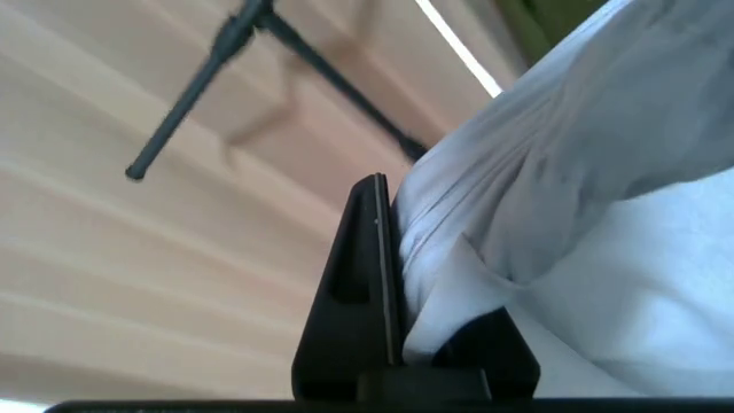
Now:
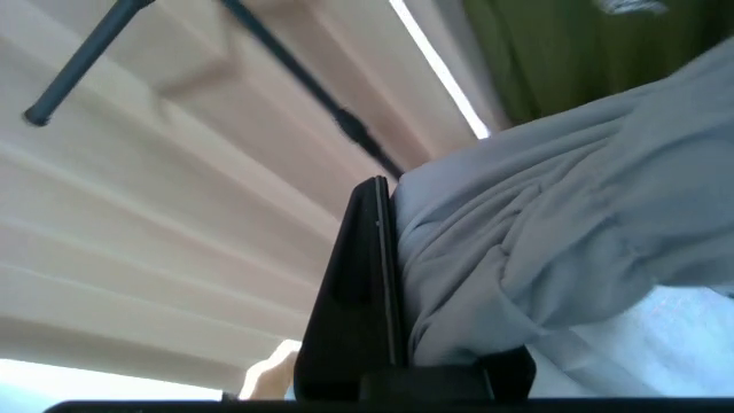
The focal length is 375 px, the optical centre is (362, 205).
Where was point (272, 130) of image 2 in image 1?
[331, 165]
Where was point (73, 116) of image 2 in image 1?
[155, 173]
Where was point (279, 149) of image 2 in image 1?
[338, 183]
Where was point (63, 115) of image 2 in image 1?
[147, 173]
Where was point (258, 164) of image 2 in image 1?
[320, 200]
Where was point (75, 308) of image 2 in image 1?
[155, 356]
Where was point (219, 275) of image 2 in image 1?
[286, 314]
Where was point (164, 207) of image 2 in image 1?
[235, 250]
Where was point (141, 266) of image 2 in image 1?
[214, 310]
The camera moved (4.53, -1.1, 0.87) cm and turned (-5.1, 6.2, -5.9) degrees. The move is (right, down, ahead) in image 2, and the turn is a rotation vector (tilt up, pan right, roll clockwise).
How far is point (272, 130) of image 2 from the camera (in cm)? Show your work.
Match in image 1: (331, 165)
Lens distortion: small
With the camera's turn undone = (331, 165) rotated by (5.1, -6.2, 5.9) degrees = (295, 125)
Disparity in x = 295 − 272 = 23 px
Pixels from centre = 295 − 362 = -67 px
Depth = (focal length × move right − pixels from centre × move ahead) ÷ disparity = (375 × 4.53 − (-67) × 0.87) ÷ 23 = (1698.75 − (-58.29)) ÷ 23 = 1757.04 ÷ 23 = 76.4 cm
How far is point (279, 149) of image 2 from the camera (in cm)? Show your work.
Match in image 1: (338, 183)
Lens distortion: small
With the camera's turn undone = (338, 183) rotated by (5.1, -6.2, 5.9) degrees = (301, 144)
Disparity in x = 301 − 279 = 22 px
Pixels from centre = 301 − 362 = -61 px
Depth = (focal length × move right − pixels from centre × move ahead) ÷ disparity = (375 × 4.53 − (-61) × 0.87) ÷ 22 = (1698.75 − (-53.07)) ÷ 22 = 1751.82 ÷ 22 = 79.6 cm
